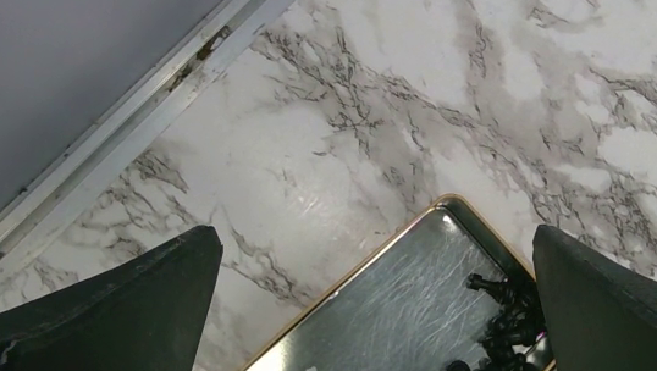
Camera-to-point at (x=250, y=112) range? 372 mm
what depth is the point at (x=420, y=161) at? 361 mm
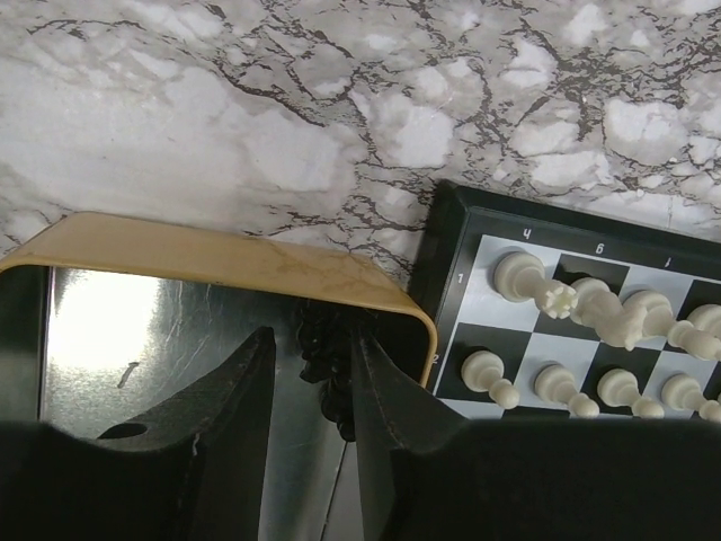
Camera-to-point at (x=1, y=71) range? 133 mm
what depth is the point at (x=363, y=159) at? 167 mm
